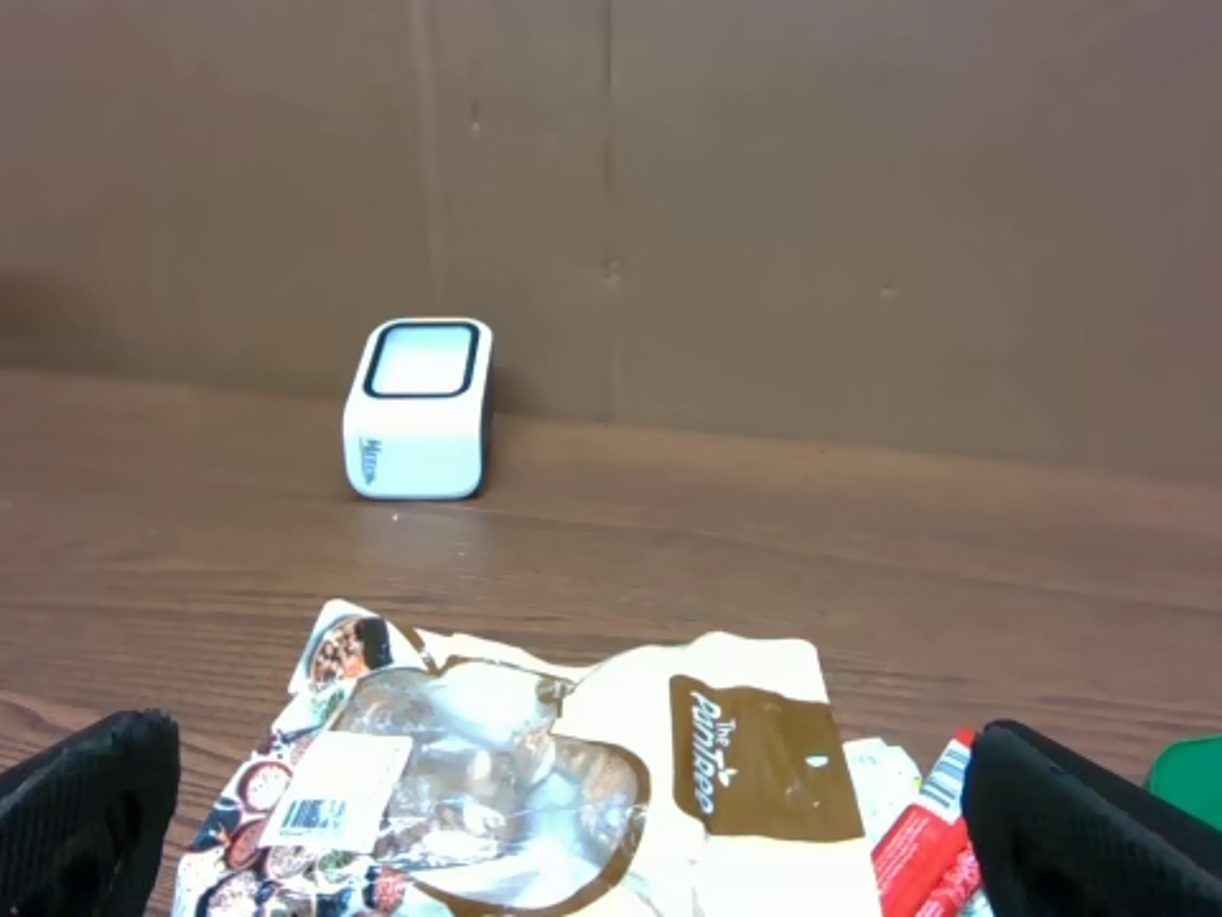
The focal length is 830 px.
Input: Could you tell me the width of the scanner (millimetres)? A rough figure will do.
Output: approx. 94 millimeters
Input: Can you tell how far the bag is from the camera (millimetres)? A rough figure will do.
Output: approx. 302 millimeters
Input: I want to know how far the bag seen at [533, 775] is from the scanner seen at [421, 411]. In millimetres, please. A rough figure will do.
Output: approx. 279 millimeters
